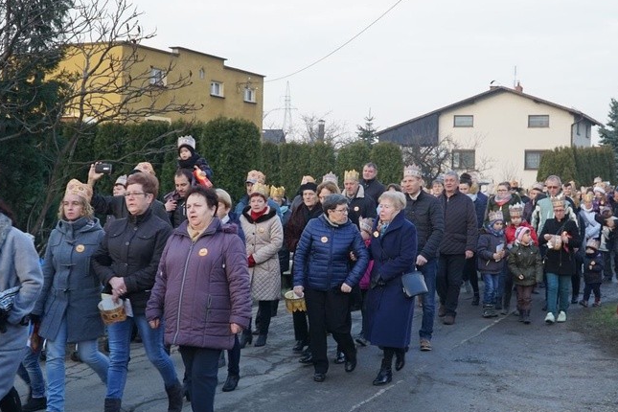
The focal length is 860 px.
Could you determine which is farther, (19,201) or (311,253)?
(19,201)

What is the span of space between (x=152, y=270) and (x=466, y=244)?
637 cm

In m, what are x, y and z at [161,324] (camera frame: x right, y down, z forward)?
(-1.20, 0.96, 6.97)

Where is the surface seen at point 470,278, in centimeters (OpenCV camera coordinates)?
(279, 125, 1482)

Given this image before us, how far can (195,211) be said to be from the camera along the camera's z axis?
639cm

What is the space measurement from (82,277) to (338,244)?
2778 millimetres

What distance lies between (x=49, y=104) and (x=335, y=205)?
414 centimetres

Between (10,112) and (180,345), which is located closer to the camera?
(180,345)

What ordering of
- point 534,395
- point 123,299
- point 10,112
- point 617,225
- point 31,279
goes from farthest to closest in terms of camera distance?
point 617,225 → point 10,112 → point 534,395 → point 123,299 → point 31,279

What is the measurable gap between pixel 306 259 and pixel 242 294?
2.75m

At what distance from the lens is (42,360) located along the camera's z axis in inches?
367

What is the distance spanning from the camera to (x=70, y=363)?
9.36 metres

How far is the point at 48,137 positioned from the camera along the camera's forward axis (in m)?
11.3

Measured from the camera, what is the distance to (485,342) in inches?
433

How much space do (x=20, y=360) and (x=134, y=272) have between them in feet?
4.63

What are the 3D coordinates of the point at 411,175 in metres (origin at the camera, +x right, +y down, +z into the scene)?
(1.35, -0.40, 11.30)

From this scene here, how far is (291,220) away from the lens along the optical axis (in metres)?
11.2

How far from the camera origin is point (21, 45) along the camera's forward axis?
9.69 m

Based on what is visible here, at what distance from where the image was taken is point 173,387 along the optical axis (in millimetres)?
7163

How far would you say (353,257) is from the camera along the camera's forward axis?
29.2 ft

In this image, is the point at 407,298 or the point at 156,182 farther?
the point at 407,298

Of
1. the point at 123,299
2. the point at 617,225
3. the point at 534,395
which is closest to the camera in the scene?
the point at 123,299

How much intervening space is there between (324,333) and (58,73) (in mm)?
5645
